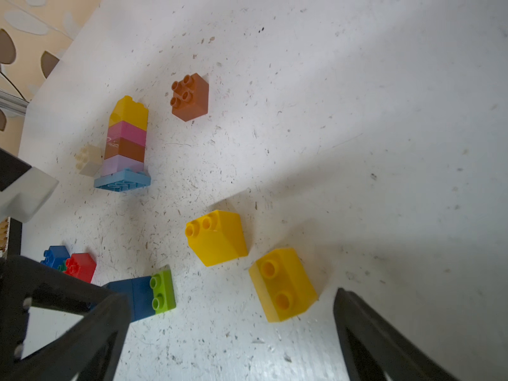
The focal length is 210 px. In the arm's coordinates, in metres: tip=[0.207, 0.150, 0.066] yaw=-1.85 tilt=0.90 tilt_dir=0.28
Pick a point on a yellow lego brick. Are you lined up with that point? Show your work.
Yellow lego brick: at (215, 236)
Going straight down, the gripper lands at: (263, 294)
Error right in the image ≈ -0.035 m
Error up in the image ≈ 0.032 m
Image right, in the arm's axes = (cos(yaw), sin(yaw)) = (cos(-1.85), sin(-1.85)) = (-0.276, -0.961)
Image up, in the arm's axes = (-sin(yaw), cos(yaw)) = (0.961, -0.276)
Move = error right × image right + error up × image up = -0.035 × (-0.276, -0.961) + 0.032 × (0.961, -0.276) = (0.040, 0.025) m
Target = tip + move = (0.207, 0.150) + (0.040, 0.025) = (0.247, 0.175) m
Distance to move = √(0.040² + 0.025²) = 0.047 m
Lined up (within 0.02 m)? 0.047 ≥ 0.02, so no
